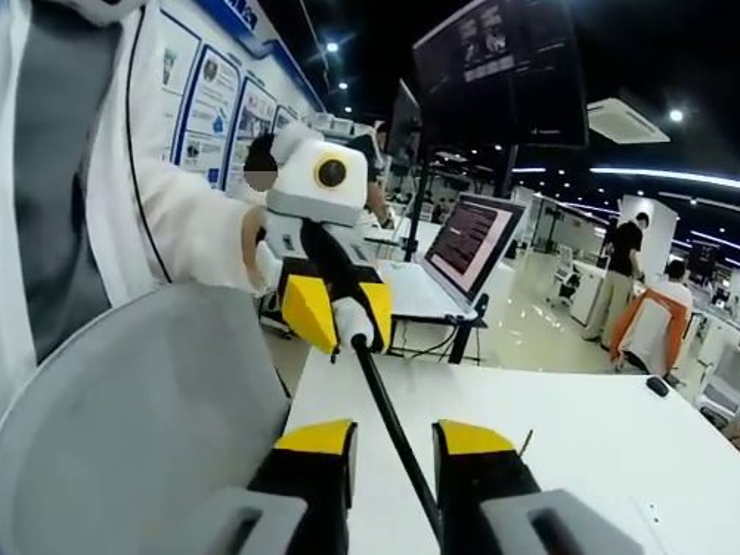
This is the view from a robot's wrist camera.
Estimate, in the real 3D scene, the distance from the spot at column 263, row 39 to the gland at column 352, row 326. Measure in centimeters.

approx. 320.6cm

Which sits closer to the camera, the spot at column 508, row 70 or the gland at column 352, row 326, in this frame?

the gland at column 352, row 326

Give an estimate of the distance between the spot at column 508, row 70 and the spot at column 585, row 307. Measure in centimeters.

approx. 378.6cm

